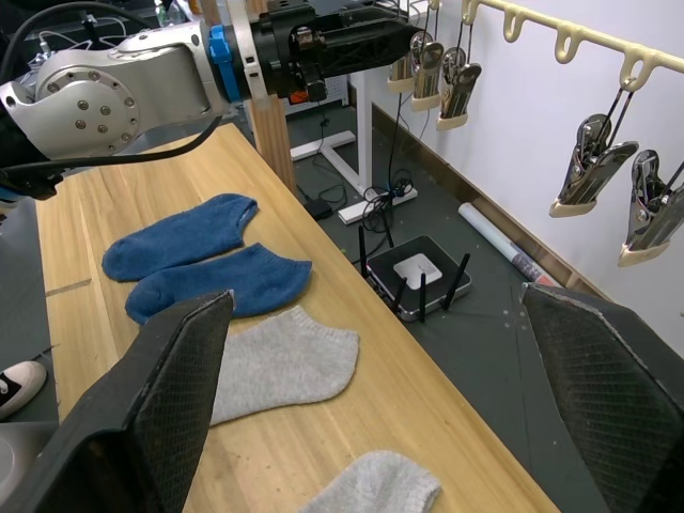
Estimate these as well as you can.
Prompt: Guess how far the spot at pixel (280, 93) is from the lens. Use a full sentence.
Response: The distance from the camera to the spot at pixel (280, 93) comes out to 26.9 centimetres.

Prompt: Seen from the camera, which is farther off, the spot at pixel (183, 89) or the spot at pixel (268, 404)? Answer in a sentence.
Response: Between the spot at pixel (183, 89) and the spot at pixel (268, 404), the object deeper in the scene is the spot at pixel (268, 404).

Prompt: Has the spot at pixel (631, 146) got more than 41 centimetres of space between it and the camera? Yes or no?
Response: no

